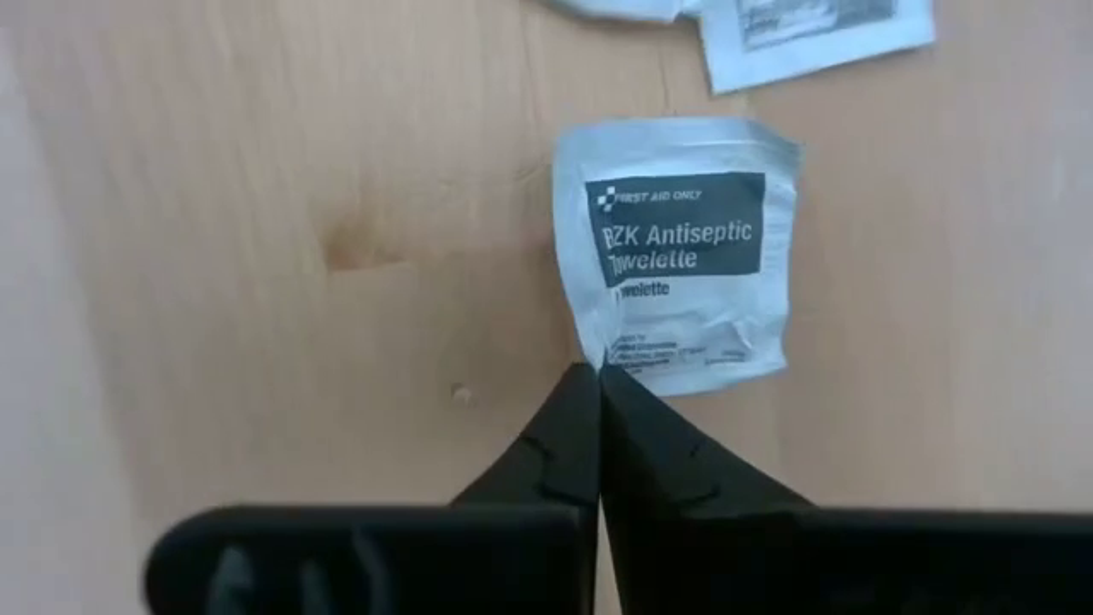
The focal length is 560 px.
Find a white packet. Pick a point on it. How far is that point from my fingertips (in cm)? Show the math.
Where the fingertips would meet: at (601, 402), depth ≈ 10.9 cm
White packet: at (673, 187), depth ≈ 11.0 cm
Forward = object depth − fingertip depth = 11.0 − 10.9 = 0.1 cm
Right of the fingertips ≈ 1.4 cm
Down from the fingertips ≈ -4.2 cm
Total distance = √(forward² + right² + down²) = √(0.1² + 1.4² + (-4.2)²) = 4.4 cm
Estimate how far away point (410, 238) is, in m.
0.112
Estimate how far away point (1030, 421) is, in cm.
14.0
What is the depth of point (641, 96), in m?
0.115
